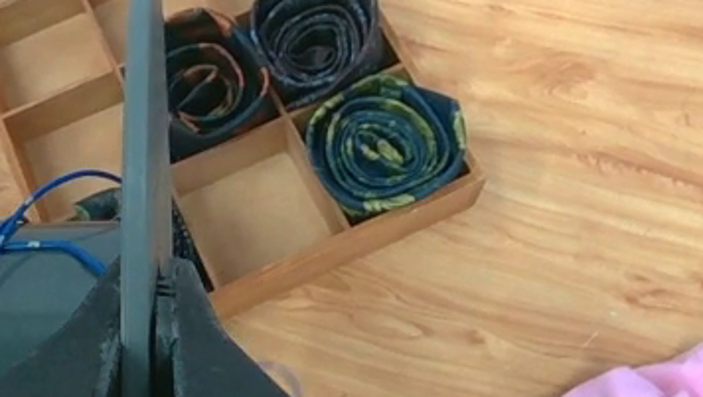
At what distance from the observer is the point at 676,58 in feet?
2.009

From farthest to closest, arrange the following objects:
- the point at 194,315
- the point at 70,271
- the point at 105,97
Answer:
1. the point at 105,97
2. the point at 70,271
3. the point at 194,315

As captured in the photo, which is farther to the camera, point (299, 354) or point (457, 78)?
point (457, 78)

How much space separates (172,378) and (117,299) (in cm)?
3.0

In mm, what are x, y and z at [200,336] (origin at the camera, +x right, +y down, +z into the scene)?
(-19, 17, 104)

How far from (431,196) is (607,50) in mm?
187

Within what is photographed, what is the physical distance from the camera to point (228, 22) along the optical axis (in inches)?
20.77

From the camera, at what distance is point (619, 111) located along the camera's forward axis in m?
0.598

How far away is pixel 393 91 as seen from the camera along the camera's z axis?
0.539 meters

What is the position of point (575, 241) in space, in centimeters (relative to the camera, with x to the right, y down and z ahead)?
(13.5, 2.6, 56.5)

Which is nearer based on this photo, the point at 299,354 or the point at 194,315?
the point at 194,315

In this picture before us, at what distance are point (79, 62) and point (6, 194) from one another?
11.1cm

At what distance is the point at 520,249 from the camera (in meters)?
0.561

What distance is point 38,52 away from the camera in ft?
1.948

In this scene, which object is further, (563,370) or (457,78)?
(457,78)

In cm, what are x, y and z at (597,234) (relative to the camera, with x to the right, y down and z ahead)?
(14.8, 2.1, 56.7)

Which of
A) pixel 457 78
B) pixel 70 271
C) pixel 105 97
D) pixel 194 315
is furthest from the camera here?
pixel 457 78

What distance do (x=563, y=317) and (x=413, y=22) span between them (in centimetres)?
22.4

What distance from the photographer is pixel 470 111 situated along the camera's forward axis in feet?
1.949

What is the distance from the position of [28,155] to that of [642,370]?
0.408 meters

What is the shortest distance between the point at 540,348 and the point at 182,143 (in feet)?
0.811

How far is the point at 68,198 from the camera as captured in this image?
0.554m

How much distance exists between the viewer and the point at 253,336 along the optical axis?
533mm
